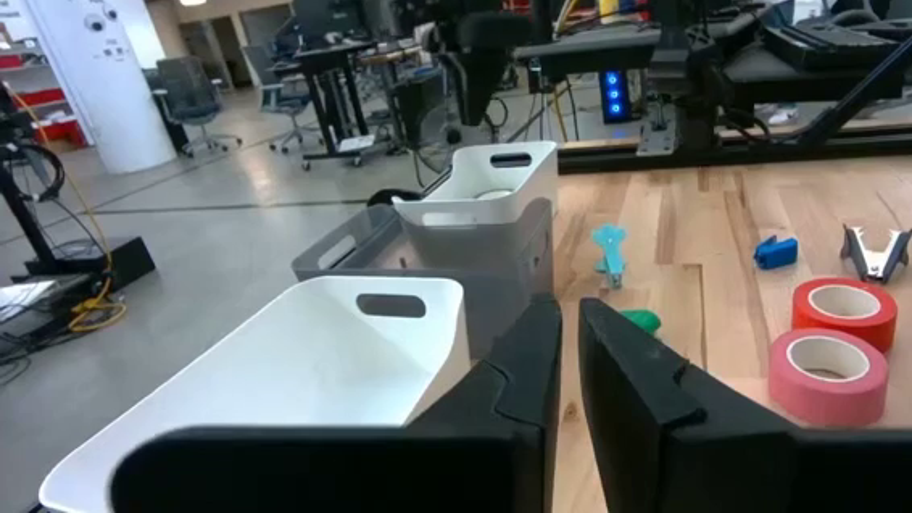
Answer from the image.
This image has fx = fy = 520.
Input: Which side edge, left or right, would the tape leave the frame through if it took the shortest horizontal path out?
Output: Right.
Input: To lose sight of the tape as quickly as possible by panning, which way should the camera go, right or left?
Output: Left.
